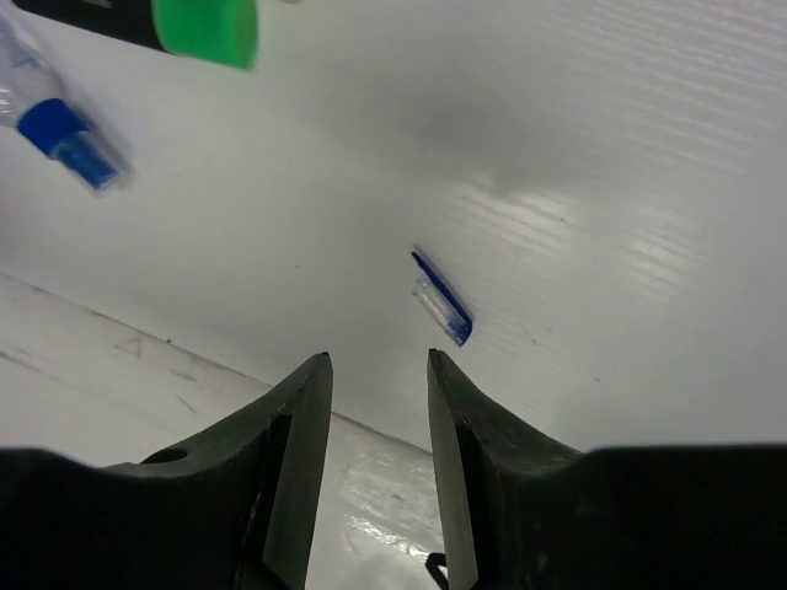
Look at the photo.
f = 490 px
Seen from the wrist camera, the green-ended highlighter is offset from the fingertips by 6.1 cm to the left.
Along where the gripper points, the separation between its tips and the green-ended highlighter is 10.1 cm.
